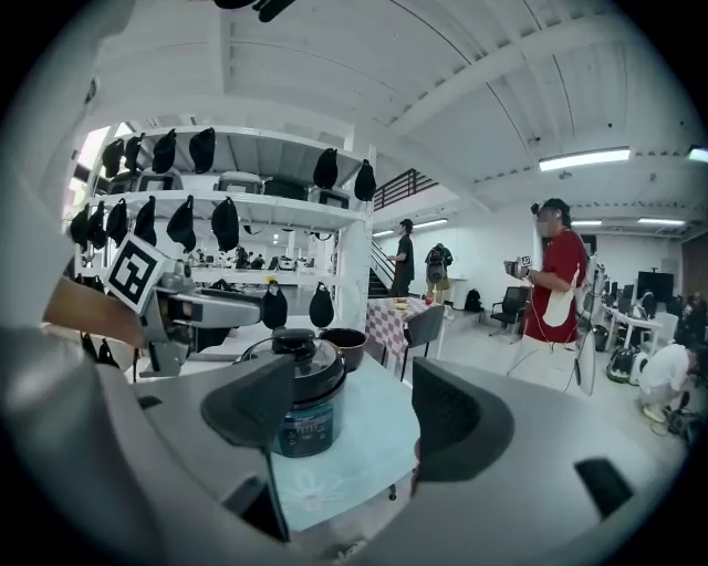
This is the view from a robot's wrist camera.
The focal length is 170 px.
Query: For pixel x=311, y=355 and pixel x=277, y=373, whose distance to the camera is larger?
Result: pixel x=311, y=355
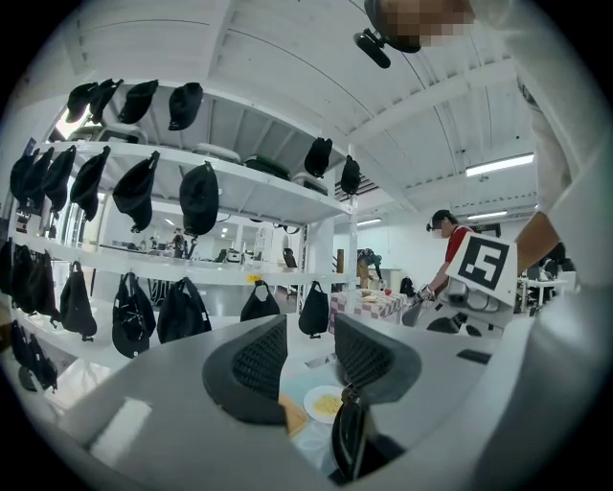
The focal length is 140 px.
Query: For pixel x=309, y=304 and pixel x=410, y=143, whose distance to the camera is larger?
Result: pixel x=410, y=143
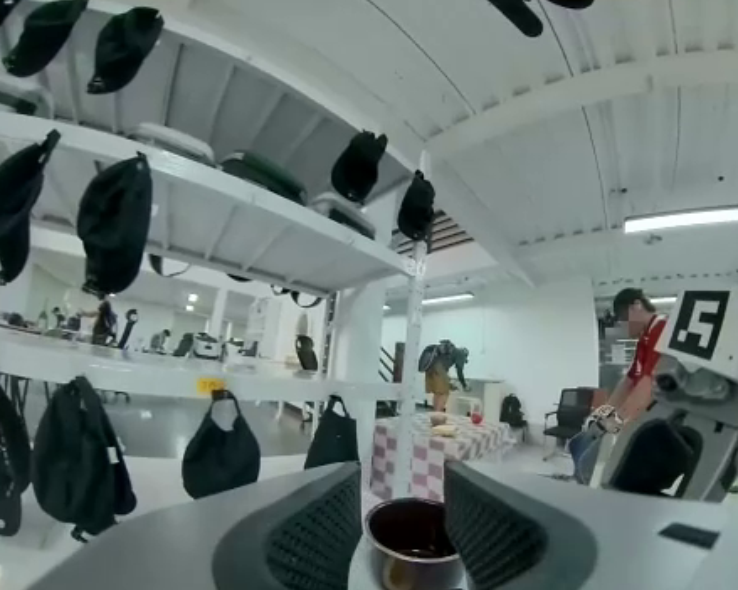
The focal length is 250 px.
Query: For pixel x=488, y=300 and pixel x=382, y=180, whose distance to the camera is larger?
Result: pixel x=488, y=300
